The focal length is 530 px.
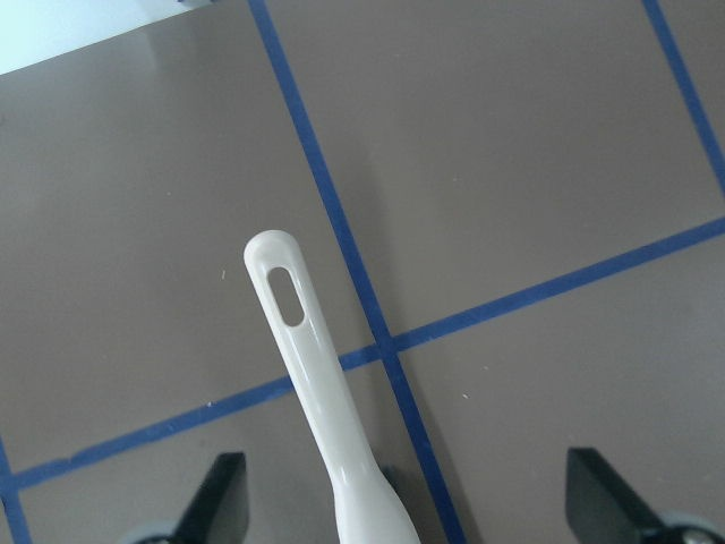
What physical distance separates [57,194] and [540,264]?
0.295 metres

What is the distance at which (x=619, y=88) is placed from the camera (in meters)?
0.327

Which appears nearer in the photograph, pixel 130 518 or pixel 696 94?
pixel 130 518

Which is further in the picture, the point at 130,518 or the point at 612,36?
the point at 612,36

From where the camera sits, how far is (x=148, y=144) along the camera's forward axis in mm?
320

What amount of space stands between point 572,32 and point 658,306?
0.178 metres

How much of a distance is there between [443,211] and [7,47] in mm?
286

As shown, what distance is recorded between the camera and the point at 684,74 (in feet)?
1.078

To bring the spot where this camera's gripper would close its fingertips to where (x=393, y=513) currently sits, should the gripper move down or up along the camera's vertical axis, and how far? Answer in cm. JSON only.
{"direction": "down", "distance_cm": 6.3}

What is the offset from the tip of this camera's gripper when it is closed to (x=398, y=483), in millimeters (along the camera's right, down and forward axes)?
(8, 64, 146)

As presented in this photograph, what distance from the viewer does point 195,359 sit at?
0.311 metres

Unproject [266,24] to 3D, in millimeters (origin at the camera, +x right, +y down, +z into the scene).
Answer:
(-60, -155, 326)

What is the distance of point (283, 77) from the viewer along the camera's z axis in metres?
0.324

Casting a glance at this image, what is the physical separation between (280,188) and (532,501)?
0.238m

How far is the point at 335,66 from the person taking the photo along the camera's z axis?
1.067ft

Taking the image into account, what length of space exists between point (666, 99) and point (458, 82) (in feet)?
0.429

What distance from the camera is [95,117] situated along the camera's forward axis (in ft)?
1.053

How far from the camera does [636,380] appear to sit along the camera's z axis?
31.4 centimetres

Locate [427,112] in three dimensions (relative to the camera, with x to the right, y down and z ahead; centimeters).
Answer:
(3.9, -9.9, 32.4)

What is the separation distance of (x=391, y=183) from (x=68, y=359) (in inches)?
8.62

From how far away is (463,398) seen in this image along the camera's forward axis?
12.24 inches

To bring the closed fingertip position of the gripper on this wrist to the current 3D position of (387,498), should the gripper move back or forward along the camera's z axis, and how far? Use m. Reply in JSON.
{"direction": "forward", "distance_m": 0.106}

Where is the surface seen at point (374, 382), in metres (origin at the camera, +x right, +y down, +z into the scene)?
(0.006, 0.064, 0.311)

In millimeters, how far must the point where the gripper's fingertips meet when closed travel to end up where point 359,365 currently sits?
151
